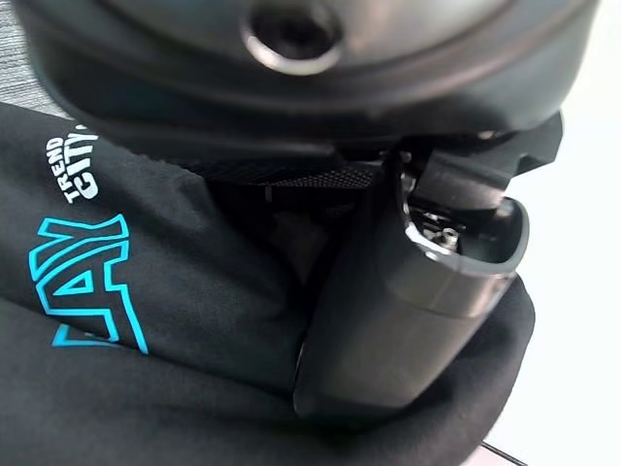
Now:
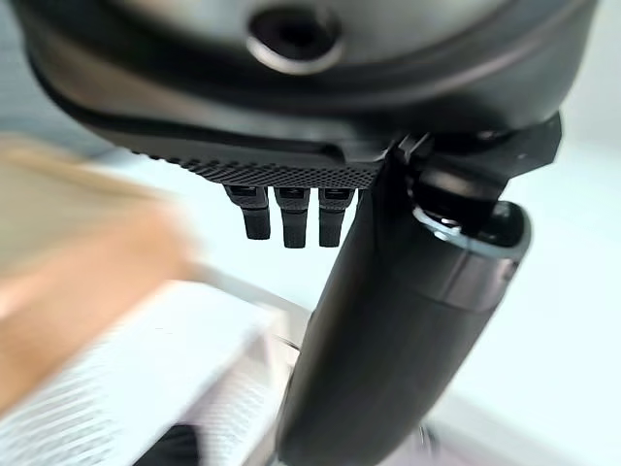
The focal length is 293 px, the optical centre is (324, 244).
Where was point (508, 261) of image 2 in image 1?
on the gripper
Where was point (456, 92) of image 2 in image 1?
on the gripper
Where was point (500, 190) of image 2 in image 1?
on the gripper
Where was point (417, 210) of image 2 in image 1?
moved
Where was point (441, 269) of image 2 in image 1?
on the gripper
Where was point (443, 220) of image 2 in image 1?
moved
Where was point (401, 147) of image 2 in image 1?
on the gripper
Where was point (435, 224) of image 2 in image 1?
moved
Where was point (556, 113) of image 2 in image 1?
on the gripper
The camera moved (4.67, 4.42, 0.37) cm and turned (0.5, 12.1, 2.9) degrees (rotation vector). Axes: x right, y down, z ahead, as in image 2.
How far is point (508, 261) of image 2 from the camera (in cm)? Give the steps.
Match in image 1: it moves with the camera, so can't triangulate
Depth: about 6.5 cm
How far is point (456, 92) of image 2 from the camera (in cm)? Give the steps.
Match in image 1: it moves with the camera, so can't triangulate
Depth: about 4.8 cm
